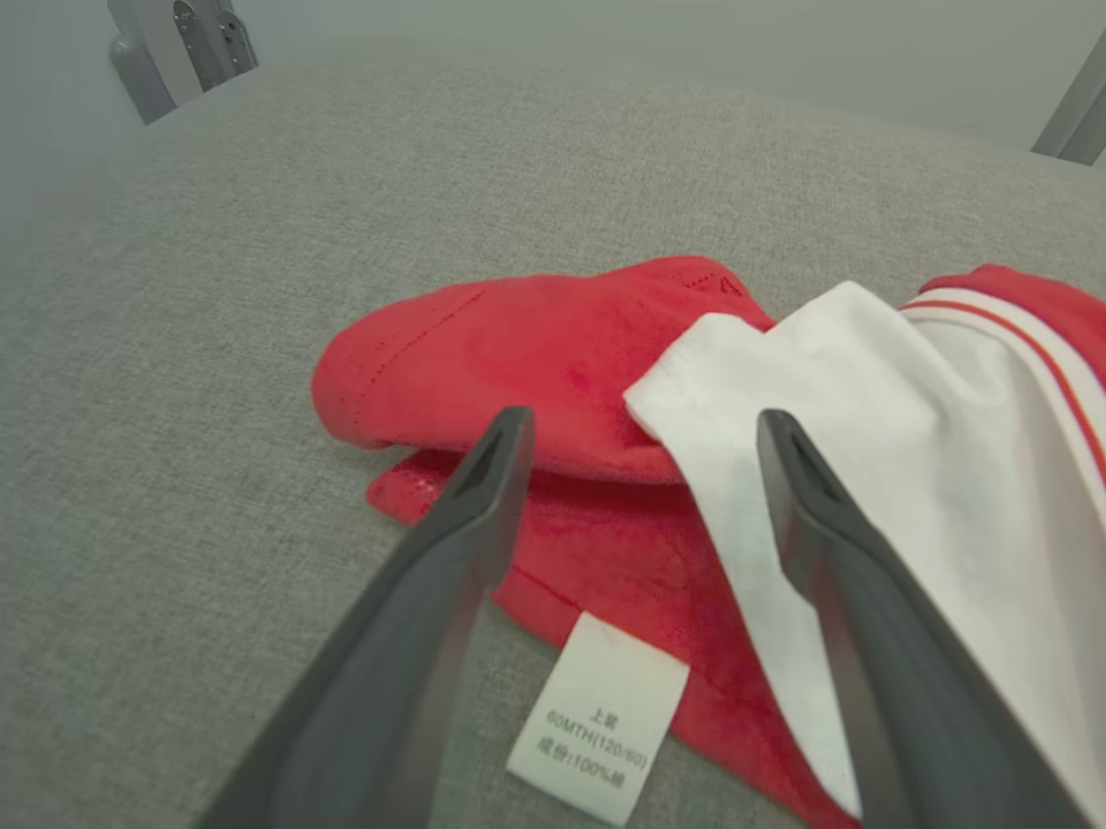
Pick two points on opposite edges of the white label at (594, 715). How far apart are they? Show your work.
Physical size ~ 2.7 cm
Edge pixels: (543, 690), (659, 749)
Size in pixels = sqrt((659 - 543)**2 + (749 - 690)**2) = 130 px
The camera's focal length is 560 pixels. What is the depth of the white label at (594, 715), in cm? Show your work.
Distance = focal length * physical size / size in pixels = 560 * 2.7 / 130 = 11.6 cm
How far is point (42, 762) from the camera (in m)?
0.109
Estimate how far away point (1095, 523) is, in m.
0.115
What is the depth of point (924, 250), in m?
0.226
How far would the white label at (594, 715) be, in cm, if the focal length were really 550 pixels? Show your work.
Distance = focal length * physical size / size in pixels = 550 * 2.7 / 130 = 11.4 cm
